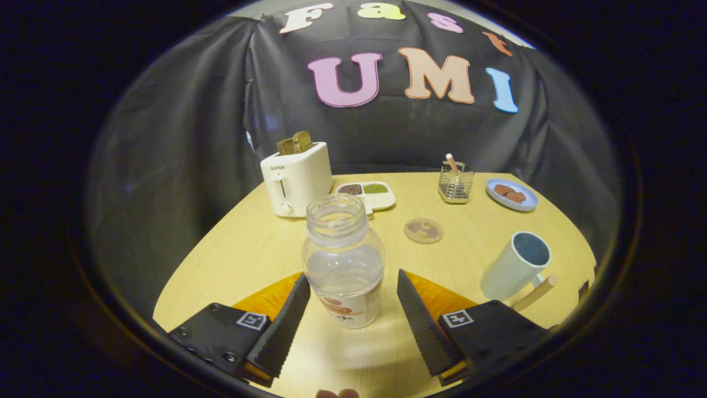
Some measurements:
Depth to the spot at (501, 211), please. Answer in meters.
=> The spot at (501, 211) sits about 0.401 m away.
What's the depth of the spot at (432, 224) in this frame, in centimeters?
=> The depth is 37.3 cm.
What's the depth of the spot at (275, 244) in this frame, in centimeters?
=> Maybe 34.9 cm.
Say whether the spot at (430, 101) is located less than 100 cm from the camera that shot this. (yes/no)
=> yes
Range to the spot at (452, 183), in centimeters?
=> Its depth is about 43.3 cm.
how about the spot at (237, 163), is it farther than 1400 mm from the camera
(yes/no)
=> no
